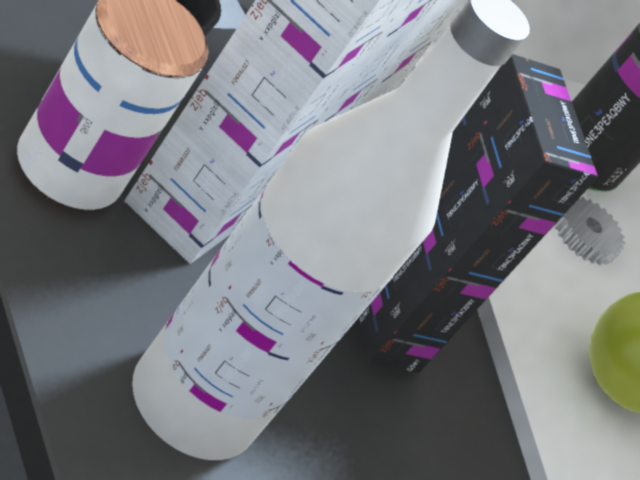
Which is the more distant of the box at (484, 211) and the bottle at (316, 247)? The box
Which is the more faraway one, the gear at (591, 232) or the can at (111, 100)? The gear
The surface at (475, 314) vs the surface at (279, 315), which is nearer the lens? The surface at (279, 315)
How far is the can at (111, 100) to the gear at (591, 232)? 405 millimeters
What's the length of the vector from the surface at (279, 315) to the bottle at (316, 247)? 48 millimeters
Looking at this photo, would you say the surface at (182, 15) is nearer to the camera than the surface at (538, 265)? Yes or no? Yes
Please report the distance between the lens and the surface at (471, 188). 957 millimeters
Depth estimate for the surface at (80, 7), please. 1094 millimeters
